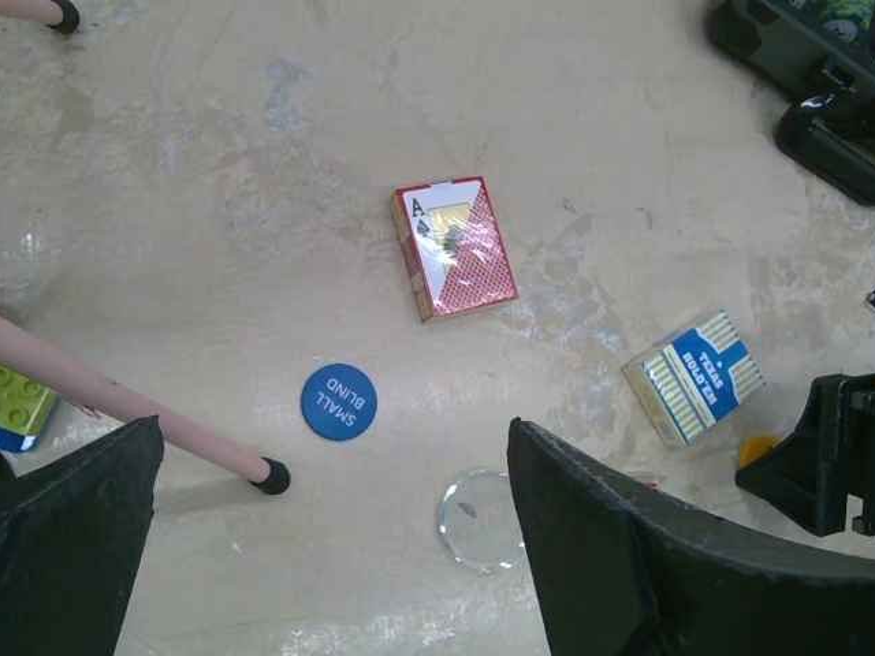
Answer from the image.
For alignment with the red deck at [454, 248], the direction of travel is right.
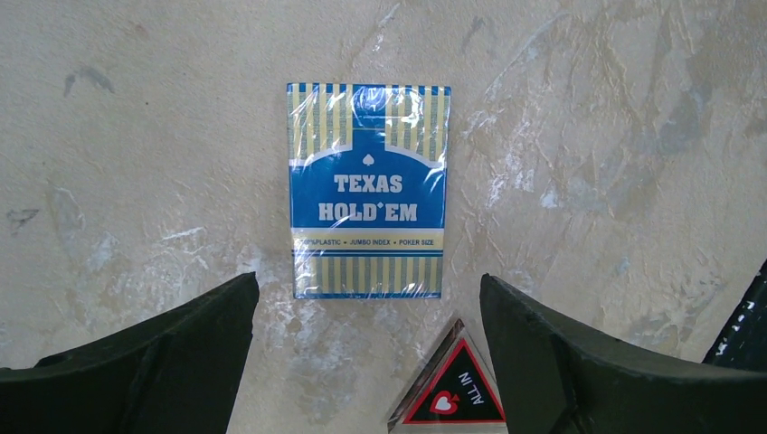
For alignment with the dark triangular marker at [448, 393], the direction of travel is right.
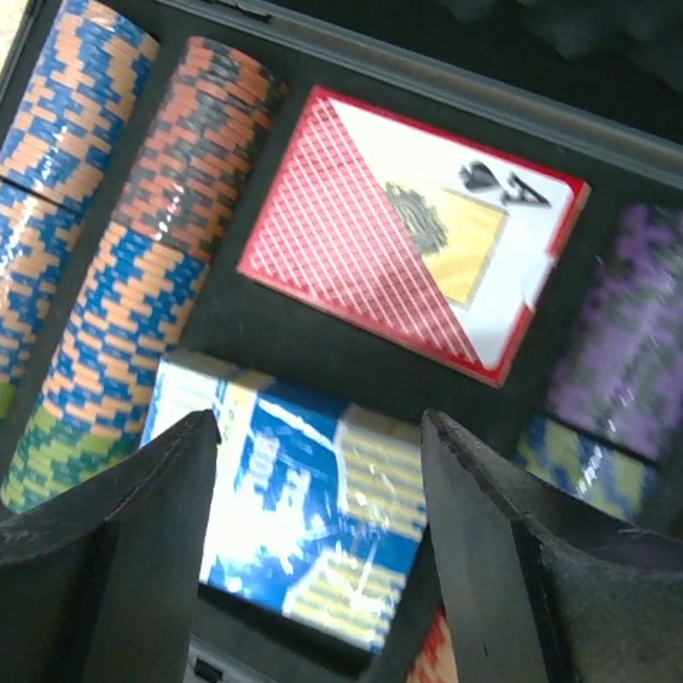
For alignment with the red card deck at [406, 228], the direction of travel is right.
